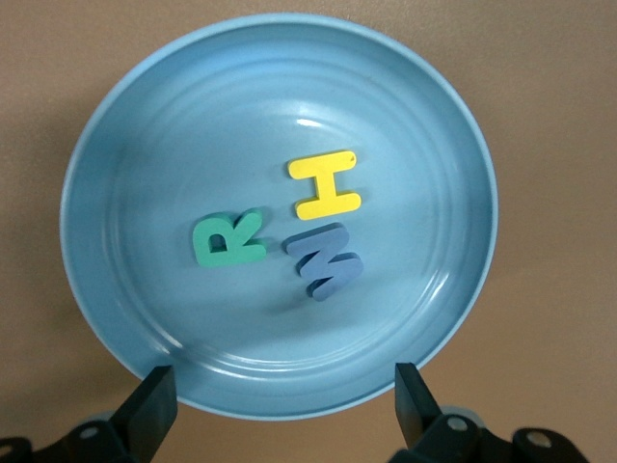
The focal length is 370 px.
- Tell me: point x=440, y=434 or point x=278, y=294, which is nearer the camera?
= point x=440, y=434
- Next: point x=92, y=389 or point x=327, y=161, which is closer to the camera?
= point x=327, y=161
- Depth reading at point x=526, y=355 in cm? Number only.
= 25
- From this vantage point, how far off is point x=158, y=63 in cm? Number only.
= 14
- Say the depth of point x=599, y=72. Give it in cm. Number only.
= 19
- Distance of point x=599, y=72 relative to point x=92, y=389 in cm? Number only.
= 32
